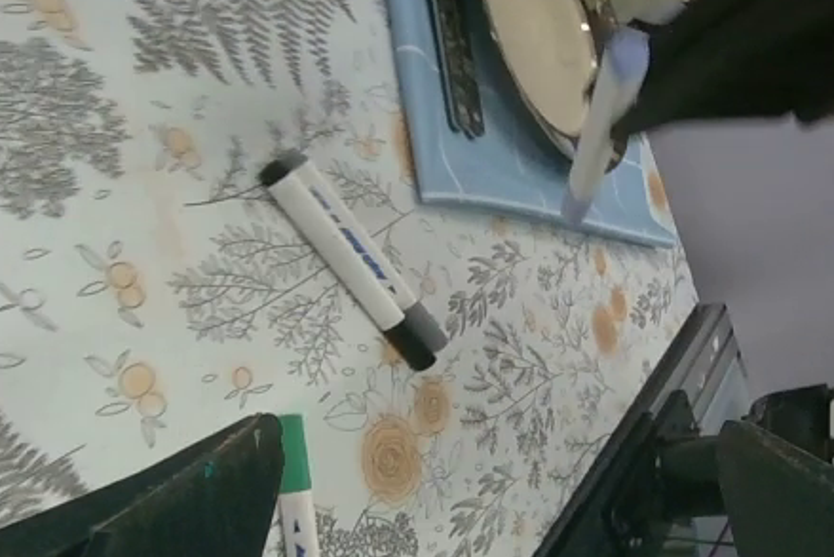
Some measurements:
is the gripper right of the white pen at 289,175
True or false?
True.

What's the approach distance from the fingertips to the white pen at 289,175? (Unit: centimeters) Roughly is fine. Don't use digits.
Seventeen centimetres.

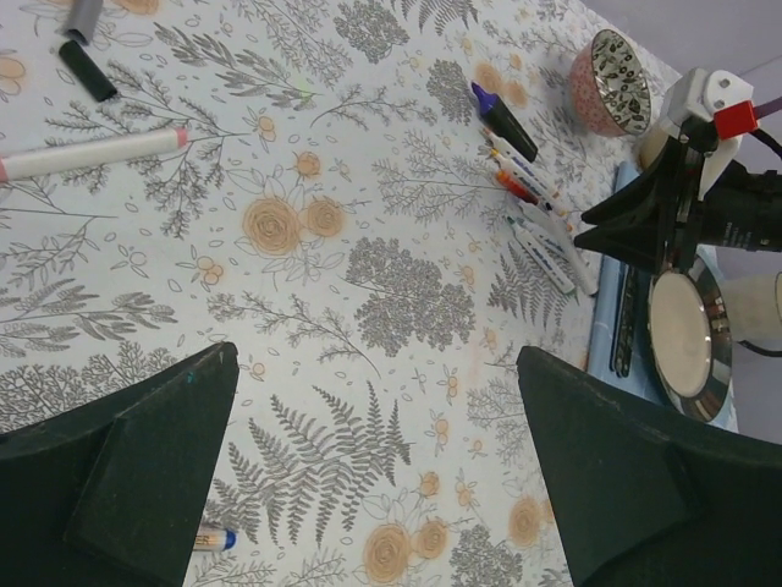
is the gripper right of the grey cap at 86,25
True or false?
True.

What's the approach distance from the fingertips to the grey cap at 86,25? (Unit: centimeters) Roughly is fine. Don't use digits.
Twenty centimetres.

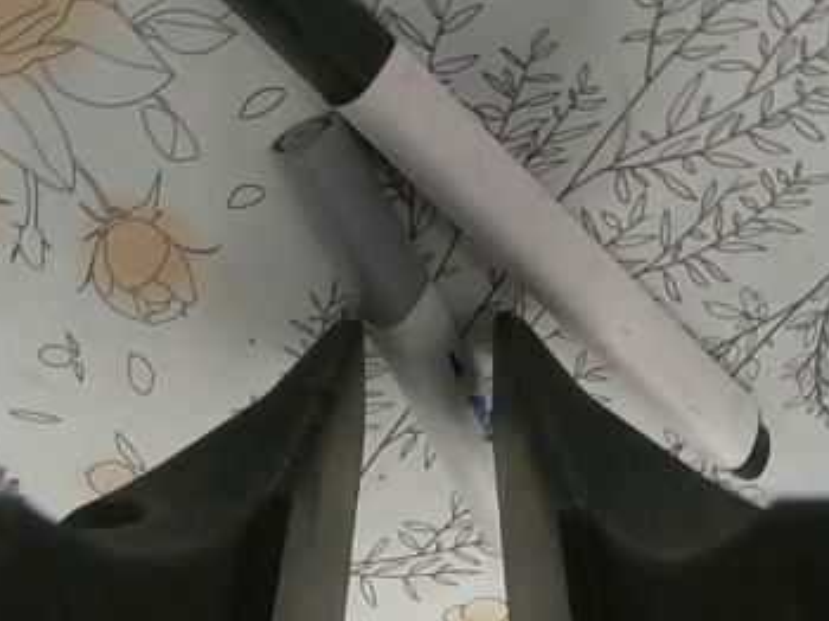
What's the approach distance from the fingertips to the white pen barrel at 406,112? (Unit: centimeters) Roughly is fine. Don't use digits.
One centimetre.

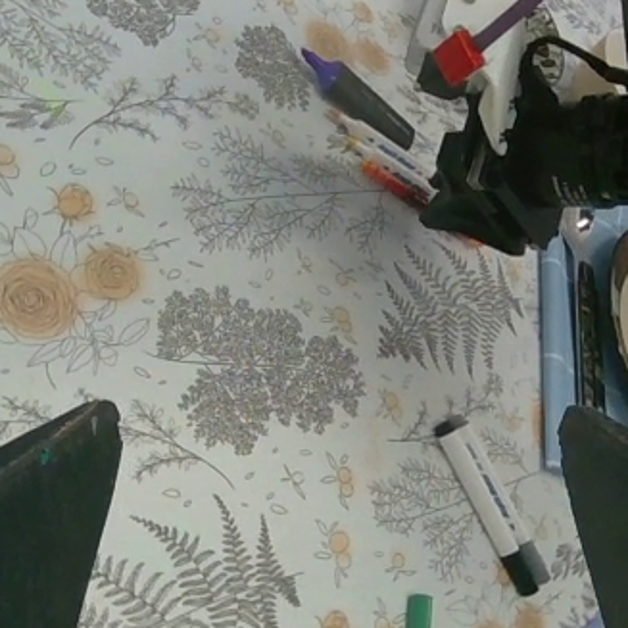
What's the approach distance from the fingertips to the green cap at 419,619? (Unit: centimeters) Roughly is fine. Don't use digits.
Six centimetres.

